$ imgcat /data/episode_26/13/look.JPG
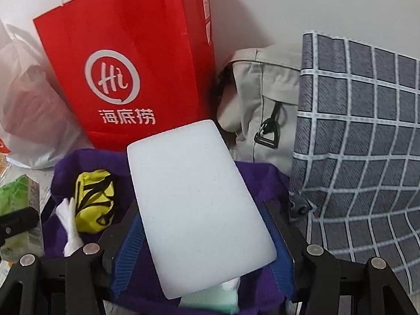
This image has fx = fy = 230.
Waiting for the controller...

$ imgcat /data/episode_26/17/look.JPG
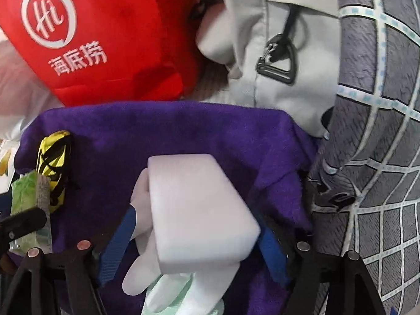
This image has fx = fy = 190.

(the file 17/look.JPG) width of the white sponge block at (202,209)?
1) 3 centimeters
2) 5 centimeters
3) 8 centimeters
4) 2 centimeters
2) 5 centimeters
